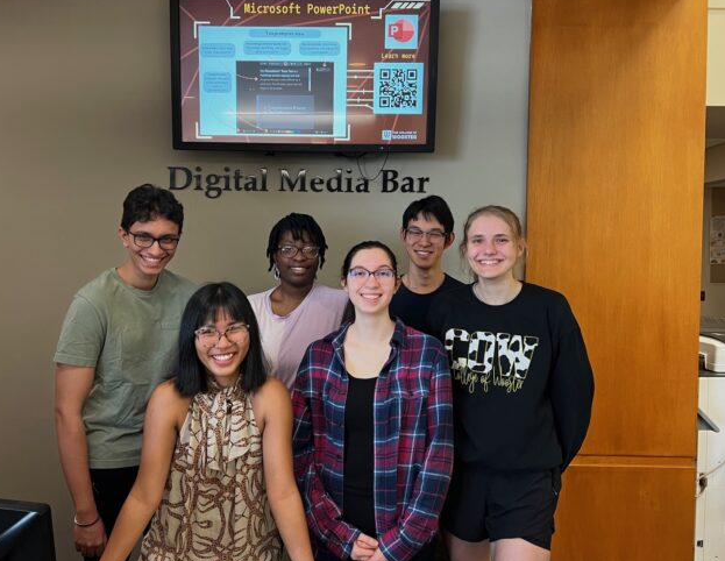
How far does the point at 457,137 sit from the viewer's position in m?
2.60

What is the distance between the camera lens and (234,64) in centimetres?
246

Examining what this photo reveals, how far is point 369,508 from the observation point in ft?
5.15

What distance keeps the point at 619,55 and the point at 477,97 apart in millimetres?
635

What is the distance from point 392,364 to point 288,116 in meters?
1.41

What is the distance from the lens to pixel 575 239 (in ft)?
8.24

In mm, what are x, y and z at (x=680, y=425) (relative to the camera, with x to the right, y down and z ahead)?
(1437, 655, 2505)

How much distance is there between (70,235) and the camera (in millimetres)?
2641

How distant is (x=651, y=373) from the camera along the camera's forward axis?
8.23 feet

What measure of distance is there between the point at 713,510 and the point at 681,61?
6.92ft

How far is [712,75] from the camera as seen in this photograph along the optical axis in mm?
2641

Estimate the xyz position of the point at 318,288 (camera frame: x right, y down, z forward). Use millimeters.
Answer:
(-167, 29, 2085)

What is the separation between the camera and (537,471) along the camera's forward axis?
1.68m

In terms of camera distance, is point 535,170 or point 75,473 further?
point 535,170

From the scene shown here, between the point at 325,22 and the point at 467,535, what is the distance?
2.13 metres

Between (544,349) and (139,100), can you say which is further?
(139,100)

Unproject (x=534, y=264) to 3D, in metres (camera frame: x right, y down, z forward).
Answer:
(0.79, -0.07, 2.54)

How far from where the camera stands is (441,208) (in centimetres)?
211

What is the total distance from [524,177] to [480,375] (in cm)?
126

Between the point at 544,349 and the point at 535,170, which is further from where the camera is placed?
the point at 535,170

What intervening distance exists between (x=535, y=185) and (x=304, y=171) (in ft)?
3.53
